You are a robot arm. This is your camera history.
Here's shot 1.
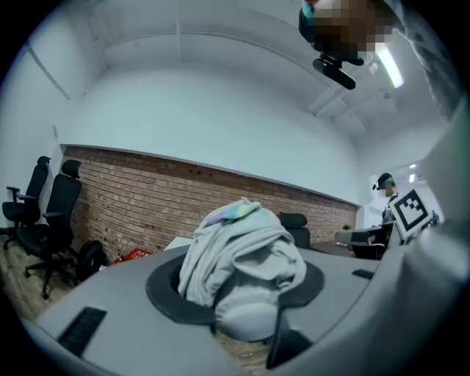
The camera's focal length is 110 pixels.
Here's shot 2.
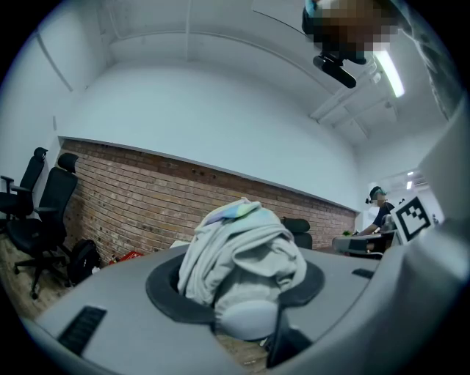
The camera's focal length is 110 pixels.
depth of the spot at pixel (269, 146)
1.13 m
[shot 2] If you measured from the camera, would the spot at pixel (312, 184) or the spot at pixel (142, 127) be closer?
the spot at pixel (142, 127)
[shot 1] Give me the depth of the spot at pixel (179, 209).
0.97 m
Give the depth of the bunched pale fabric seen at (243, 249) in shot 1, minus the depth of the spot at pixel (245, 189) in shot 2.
-1.05 m
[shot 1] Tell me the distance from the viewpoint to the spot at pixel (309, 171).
1.26 m
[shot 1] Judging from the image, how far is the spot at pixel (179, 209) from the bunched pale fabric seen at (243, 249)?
1.05 m
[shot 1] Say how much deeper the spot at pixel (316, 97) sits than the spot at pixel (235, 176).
0.35 m
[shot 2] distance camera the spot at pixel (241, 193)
1.10 m
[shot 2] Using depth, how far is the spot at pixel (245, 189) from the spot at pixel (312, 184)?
0.87 m
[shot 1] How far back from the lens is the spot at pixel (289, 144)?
1.24 m
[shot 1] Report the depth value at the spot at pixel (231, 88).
1.18 m
